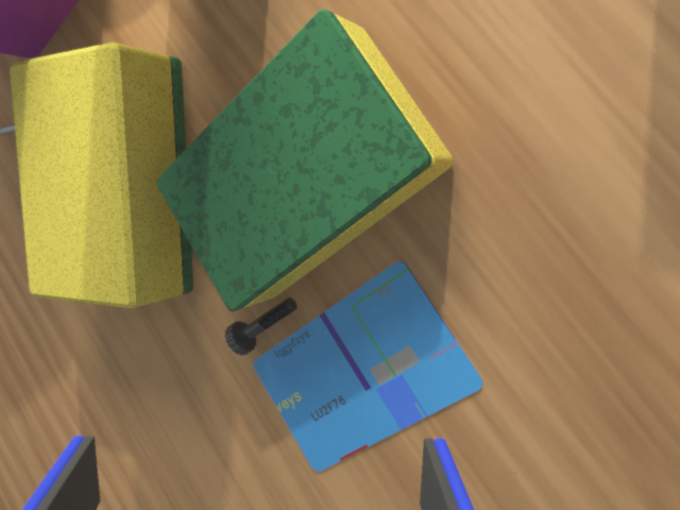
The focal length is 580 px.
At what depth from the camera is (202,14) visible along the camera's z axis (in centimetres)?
24.2

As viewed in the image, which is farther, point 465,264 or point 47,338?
point 47,338

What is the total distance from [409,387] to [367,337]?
24 millimetres

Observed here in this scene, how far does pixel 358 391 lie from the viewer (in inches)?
9.05

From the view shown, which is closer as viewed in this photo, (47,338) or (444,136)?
(444,136)

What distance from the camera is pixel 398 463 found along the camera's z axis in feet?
0.744

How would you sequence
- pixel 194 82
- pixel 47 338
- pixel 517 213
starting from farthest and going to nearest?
pixel 47 338 > pixel 194 82 > pixel 517 213

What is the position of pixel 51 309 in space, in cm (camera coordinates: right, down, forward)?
(-16.0, 3.1, 31.3)

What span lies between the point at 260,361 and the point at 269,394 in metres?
0.015

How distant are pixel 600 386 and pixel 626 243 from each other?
4.6 cm

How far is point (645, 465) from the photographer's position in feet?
0.615

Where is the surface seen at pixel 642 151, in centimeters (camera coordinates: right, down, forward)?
(9.0, -3.1, 17.7)

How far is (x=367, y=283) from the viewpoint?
0.729ft

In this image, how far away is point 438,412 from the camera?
217 millimetres

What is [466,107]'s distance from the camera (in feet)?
0.650

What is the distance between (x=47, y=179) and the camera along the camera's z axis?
0.800ft

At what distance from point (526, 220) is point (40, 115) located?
20.1cm

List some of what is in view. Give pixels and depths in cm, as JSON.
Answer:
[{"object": "sponge", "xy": [301, 163], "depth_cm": 19.5}, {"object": "card", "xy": [366, 369], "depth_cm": 22.7}, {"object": "bolt", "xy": [248, 335], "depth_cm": 24.0}]
